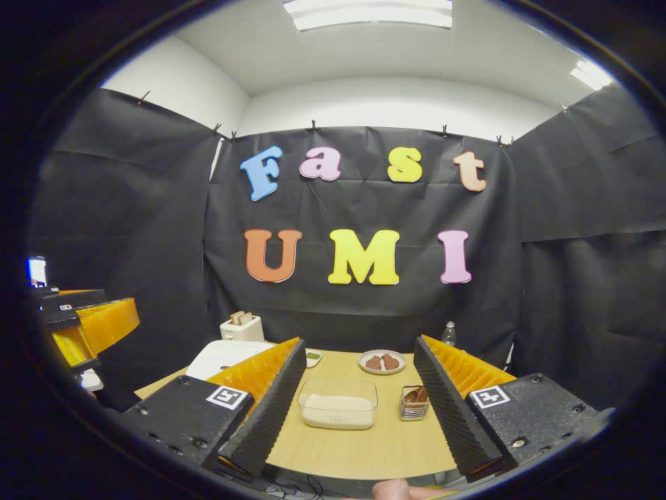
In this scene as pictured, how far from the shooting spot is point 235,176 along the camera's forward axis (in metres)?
1.132

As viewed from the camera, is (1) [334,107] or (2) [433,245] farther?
(1) [334,107]

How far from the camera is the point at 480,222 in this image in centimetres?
103.7

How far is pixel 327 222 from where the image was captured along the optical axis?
3.806 ft

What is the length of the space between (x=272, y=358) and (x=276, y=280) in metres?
1.033

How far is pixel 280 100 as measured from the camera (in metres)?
1.678

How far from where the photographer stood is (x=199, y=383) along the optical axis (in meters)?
0.068

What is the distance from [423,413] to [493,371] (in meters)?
0.547

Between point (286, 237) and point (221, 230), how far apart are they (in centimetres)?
36.7

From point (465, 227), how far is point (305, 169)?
963 mm

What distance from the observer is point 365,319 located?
41.18 inches

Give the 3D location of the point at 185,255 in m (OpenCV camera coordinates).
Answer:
(-0.783, 0.026, 0.995)

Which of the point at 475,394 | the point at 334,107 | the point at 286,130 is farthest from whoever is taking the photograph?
the point at 334,107

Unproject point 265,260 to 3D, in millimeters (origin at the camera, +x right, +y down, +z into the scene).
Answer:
(-353, 62, 1129)

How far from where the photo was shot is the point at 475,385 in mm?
69

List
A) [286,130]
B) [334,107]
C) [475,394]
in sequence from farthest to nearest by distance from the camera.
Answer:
[334,107]
[286,130]
[475,394]

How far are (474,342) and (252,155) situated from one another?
5.731 ft

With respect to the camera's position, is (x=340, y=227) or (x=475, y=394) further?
(x=340, y=227)

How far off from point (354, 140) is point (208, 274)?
4.026ft

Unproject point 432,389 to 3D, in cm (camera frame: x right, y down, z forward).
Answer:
(5.2, 8.8, 9.1)

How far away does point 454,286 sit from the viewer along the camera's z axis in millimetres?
1016

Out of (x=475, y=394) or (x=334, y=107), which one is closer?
(x=475, y=394)

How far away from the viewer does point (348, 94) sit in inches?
62.59
